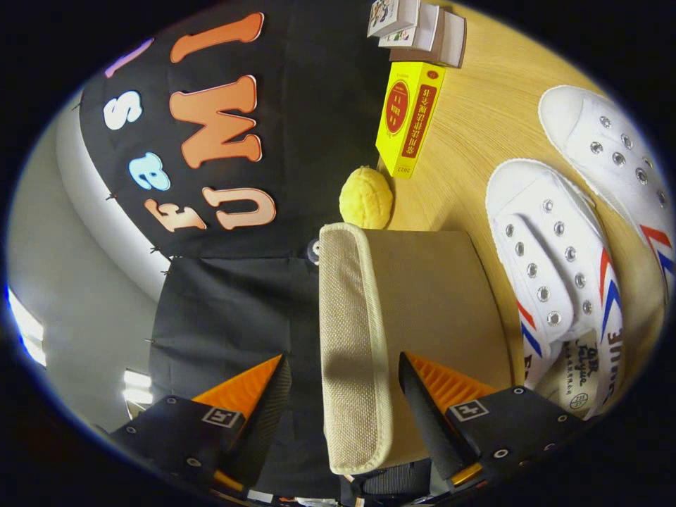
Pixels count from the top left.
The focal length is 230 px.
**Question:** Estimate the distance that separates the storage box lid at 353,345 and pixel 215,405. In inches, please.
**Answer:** In the real scene, the storage box lid at 353,345 and pixel 215,405 are separated by 3.7 in, point to point.

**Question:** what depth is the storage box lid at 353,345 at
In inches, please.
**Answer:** The storage box lid at 353,345 lies at roughly 5.4 in from the camera.

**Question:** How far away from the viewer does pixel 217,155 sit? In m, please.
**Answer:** In camera coordinates, pixel 217,155 has a depth of 0.688 m.

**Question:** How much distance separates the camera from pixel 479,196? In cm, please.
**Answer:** The z-distance from the camera to pixel 479,196 is 21.7 cm.

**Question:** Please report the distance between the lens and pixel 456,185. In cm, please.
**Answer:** Looking through the camera, pixel 456,185 is about 26.3 cm away.

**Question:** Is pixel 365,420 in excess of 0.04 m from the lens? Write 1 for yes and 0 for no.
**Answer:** 1

